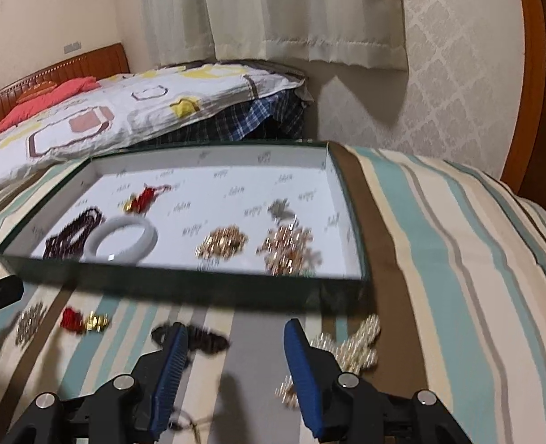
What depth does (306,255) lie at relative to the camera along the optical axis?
0.694 feet

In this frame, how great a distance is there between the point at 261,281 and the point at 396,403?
0.336 feet

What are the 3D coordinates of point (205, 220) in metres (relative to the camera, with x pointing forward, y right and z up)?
(0.249, -0.062, 0.002)

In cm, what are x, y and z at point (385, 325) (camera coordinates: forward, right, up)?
(15.9, 7.5, -6.4)

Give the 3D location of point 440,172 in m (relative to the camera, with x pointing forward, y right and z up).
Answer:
(0.353, 0.253, 0.082)

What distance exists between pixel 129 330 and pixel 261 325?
8.8cm

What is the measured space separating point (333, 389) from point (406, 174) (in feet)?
1.044

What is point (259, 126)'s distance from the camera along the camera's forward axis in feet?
2.657

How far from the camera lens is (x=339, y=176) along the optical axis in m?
0.256

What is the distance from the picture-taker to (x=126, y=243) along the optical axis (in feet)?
0.732

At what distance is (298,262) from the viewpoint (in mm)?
196

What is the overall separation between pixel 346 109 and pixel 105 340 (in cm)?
93.9

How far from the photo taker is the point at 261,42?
829 mm

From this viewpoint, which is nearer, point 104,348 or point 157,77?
point 104,348

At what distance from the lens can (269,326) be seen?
0.530 ft

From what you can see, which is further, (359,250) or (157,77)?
(157,77)

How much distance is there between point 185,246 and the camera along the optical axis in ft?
0.721

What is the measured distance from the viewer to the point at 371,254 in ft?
0.693

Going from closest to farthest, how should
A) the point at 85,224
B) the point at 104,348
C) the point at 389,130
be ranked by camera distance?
the point at 104,348
the point at 85,224
the point at 389,130

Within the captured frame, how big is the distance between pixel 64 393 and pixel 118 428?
0.410ft

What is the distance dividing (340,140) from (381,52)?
39.5 centimetres

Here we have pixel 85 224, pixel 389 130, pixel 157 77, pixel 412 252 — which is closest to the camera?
pixel 412 252

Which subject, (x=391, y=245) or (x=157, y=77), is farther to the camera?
(x=157, y=77)
